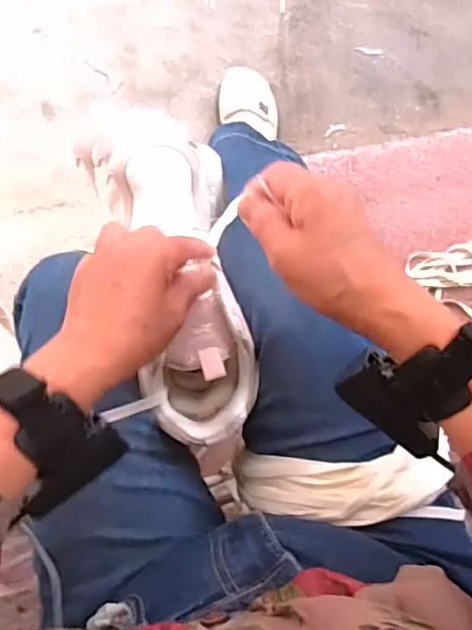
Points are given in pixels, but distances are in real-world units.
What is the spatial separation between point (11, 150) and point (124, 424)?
64.9 centimetres

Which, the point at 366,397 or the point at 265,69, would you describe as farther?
the point at 265,69

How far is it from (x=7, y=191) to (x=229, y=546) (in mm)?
741

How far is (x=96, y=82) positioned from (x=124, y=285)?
0.706 metres

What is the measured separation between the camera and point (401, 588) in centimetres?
29.4

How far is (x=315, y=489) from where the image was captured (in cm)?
42.5

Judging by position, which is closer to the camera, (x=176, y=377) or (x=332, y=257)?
(x=332, y=257)

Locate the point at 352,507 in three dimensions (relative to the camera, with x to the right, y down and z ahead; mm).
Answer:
(86, 142, 407)

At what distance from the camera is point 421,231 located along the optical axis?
88.4cm

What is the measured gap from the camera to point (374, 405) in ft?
1.099

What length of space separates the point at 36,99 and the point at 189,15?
0.878 feet

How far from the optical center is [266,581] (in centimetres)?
33.1

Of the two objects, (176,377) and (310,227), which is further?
(176,377)

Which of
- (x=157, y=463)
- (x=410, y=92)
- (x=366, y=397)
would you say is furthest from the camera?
(x=410, y=92)

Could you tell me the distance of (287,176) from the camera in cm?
32.7

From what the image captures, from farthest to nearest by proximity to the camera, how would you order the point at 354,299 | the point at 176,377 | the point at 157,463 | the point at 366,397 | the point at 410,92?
the point at 410,92
the point at 176,377
the point at 157,463
the point at 366,397
the point at 354,299

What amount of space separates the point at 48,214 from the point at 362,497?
0.701 meters

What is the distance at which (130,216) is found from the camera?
48.1 centimetres

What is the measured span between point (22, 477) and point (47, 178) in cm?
71.5

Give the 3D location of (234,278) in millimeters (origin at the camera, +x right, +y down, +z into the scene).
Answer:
(-1, -28, 459)

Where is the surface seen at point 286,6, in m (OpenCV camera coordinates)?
(0.080, -0.471, 0.940)

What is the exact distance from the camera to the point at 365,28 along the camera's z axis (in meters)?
0.920

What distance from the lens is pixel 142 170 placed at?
1.491 feet
